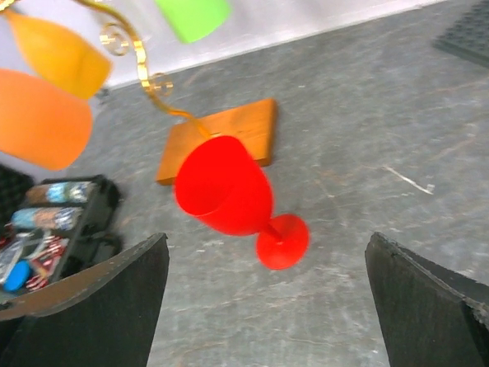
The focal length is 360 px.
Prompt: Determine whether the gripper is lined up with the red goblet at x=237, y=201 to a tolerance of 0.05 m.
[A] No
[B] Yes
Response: [A] No

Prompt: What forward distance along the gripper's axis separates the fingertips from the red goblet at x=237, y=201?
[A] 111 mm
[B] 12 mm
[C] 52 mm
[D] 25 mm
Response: [A] 111 mm

